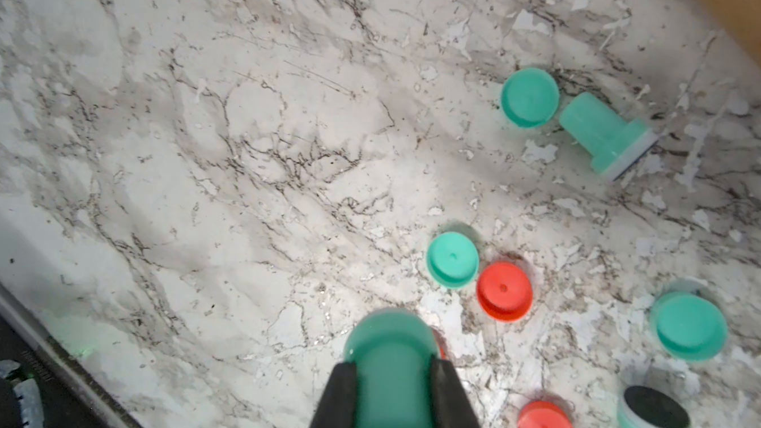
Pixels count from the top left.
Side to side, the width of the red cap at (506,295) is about 26 mm.
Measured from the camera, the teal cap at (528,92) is 186 mm away.
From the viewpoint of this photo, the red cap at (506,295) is 191 mm away.
